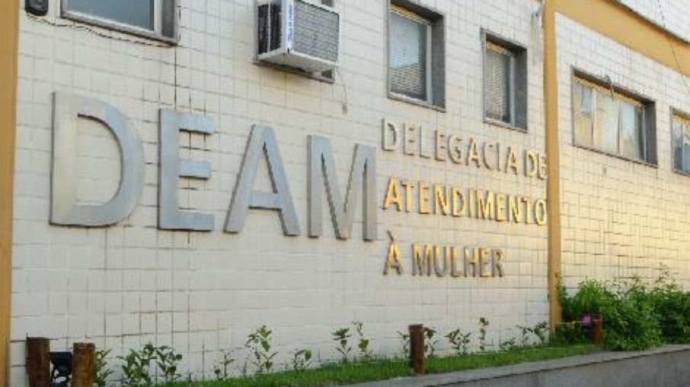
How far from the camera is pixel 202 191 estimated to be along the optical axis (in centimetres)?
763

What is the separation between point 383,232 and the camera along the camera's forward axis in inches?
373

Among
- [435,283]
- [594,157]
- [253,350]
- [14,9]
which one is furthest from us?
[594,157]

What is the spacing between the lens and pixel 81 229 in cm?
675

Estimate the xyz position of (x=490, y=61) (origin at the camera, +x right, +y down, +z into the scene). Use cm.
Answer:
(191, -173, 1178)

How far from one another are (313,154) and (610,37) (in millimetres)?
7477

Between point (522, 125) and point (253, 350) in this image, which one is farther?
point (522, 125)

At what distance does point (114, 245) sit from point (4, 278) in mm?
950

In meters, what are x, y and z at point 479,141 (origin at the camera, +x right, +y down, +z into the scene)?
(1.65, -0.65, 11.08)

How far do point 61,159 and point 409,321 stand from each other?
14.8 feet

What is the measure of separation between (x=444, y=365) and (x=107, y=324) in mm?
3655

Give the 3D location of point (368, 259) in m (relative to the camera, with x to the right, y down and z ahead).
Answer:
(0.24, 0.68, 9.28)

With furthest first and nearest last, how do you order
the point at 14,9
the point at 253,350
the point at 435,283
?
1. the point at 435,283
2. the point at 253,350
3. the point at 14,9

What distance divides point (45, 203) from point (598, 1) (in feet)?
33.1

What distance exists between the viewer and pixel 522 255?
38.3 feet

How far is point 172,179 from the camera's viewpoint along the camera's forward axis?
7.37 m

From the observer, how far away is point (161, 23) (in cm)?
759

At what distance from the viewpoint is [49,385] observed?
621 cm

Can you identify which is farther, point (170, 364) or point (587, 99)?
point (587, 99)

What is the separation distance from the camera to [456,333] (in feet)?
33.6

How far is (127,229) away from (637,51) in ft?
34.7

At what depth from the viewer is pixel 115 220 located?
22.7 feet

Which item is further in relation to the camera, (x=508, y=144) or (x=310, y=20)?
(x=508, y=144)
